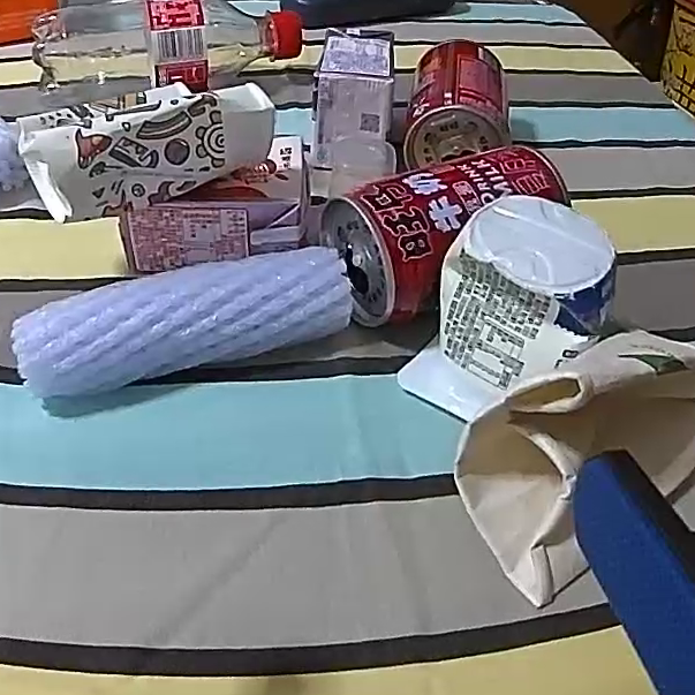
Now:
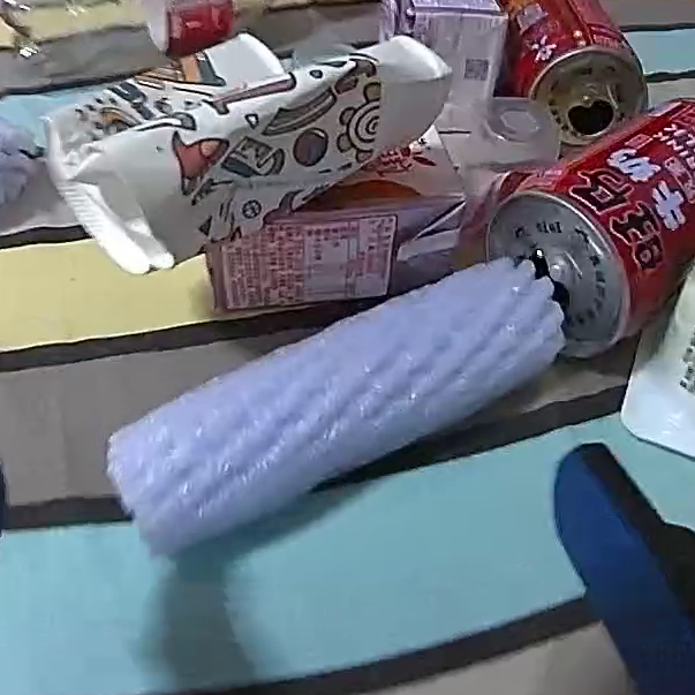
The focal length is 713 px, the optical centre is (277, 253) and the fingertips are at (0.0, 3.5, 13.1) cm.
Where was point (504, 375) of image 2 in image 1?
[293, 323]
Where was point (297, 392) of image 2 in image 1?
[133, 303]
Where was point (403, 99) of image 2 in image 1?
[240, 124]
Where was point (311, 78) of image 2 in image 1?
[171, 107]
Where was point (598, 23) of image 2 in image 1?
[474, 89]
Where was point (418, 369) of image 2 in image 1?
[221, 302]
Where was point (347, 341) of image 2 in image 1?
[175, 280]
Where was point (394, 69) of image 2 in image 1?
[230, 102]
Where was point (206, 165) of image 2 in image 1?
[96, 151]
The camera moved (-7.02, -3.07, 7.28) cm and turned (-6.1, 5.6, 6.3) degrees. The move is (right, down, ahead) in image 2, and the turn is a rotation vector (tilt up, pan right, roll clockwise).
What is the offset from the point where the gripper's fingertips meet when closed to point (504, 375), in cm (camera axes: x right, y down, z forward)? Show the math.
Same point in image 1: (293, 323)
Lens distortion: small
Without the rotation = (293, 323) rotated by (6.1, -5.6, -6.3) degrees = (227, 249)
Shift in x = 227 - 504 = -277 px
Pixels from centre = 227 - 277 = -50 px
Depth = (focal length * move right - pixels from centre * move ahead) / shift = (713 * (-7.02) - (-50) * 7.28) / (-277) = (-5005.26 - (-364)) / (-277) = -4641.26 / (-277) = 16.8 cm
Right of the camera ≈ 5.6 cm
Down from the camera ≈ 3.0 cm
Offset = (right, down, depth) - fingertips = (5.6, 3.0, 16.8) - (0.0, 3.5, 13.1) = (5.6, -0.5, 3.7) cm
Is that point where the fingertips would close? no
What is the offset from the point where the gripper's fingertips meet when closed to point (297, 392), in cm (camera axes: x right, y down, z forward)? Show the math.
Same point in image 1: (133, 303)
Lens distortion: small
Without the rotation = (133, 303) rotated by (6.1, -5.6, -6.3) degrees = (62, 247)
Shift in x = 62 - 297 = -235 px
Pixels from centre = 62 - 277 = -215 px
Depth = (focal length * move right - pixels from centre * move ahead) / shift = (713 * (-7.02) - (-215) * 7.28) / (-235) = (-5005.26 - (-1565.2)) / (-235) = -3440.06 / (-235) = 14.6 cm
Right of the camera = (x - centre x) * depth / focal length = (297 - 277) * 14.6 / 713 = 0.4 cm
Down from the camera = (y - centre y) * depth / focal length = (392 - 253) * 14.6 / 713 = 2.8 cm
Offset = (right, down, depth) - fingertips = (0.4, 2.8, 14.6) - (0.0, 3.5, 13.1) = (0.4, -0.7, 1.5) cm
Is that point where the fingertips would close? no
